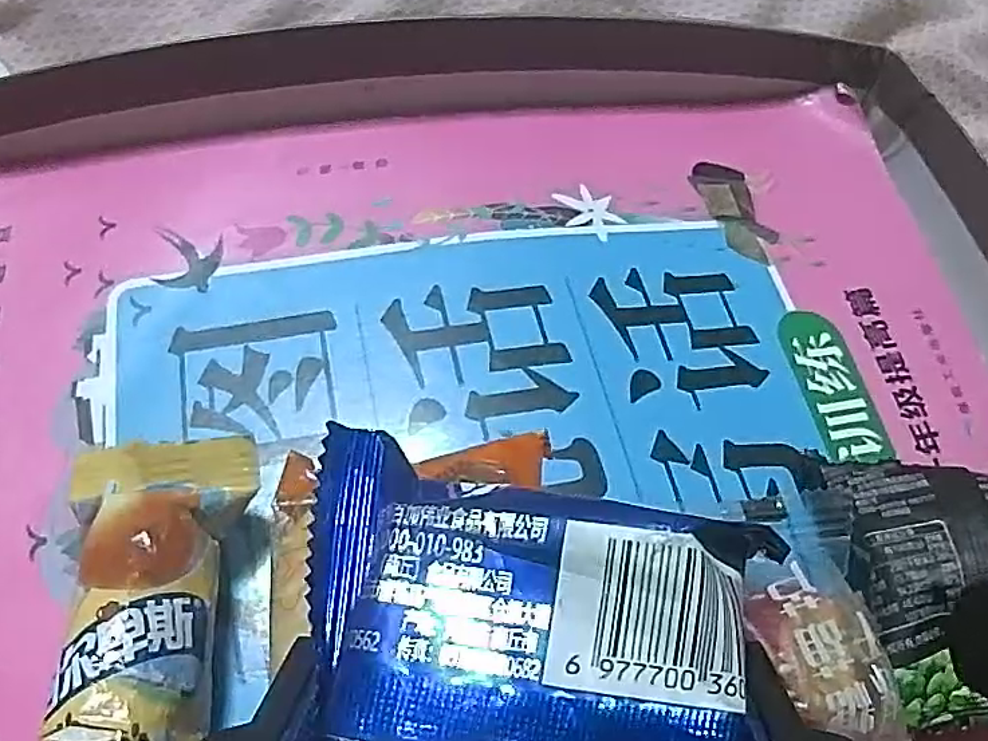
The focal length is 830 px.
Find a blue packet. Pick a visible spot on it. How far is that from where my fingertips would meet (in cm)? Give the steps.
Where the fingertips would meet: pixel (535, 660), depth ≈ 13.1 cm
Blue packet: pixel (512, 630), depth ≈ 10.1 cm
Forward = object depth - fingertip depth = 10.1 - 13.1 = -3.0 cm
Right of the fingertips ≈ -0.3 cm
Down from the fingertips ≈ -1.2 cm
Distance = √(forward² + right² + down²) = √((-3.0)² + (-0.3)² + (-1.2)²) = 3.2 cm
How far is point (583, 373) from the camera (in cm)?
18.5
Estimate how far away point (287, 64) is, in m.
0.194
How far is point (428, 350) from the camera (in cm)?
18.1
